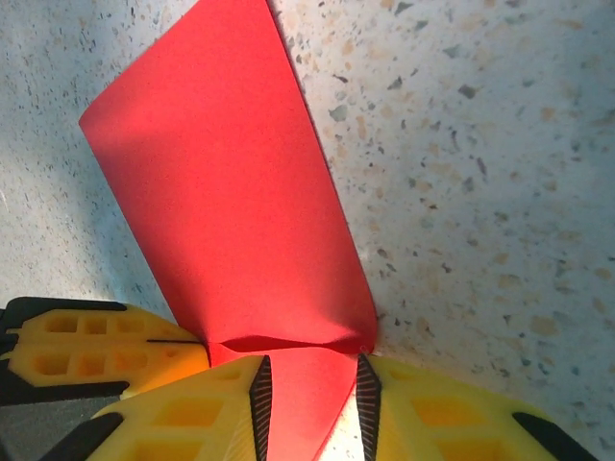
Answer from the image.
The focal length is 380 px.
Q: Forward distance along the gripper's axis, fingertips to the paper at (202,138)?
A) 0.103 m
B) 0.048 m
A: B)
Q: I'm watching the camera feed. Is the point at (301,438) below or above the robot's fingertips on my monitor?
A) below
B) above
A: A)
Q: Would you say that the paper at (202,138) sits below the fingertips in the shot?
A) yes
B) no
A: B)
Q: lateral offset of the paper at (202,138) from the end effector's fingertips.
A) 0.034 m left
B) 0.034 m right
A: A)
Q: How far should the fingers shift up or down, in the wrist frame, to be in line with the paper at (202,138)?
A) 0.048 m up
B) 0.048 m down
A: A)
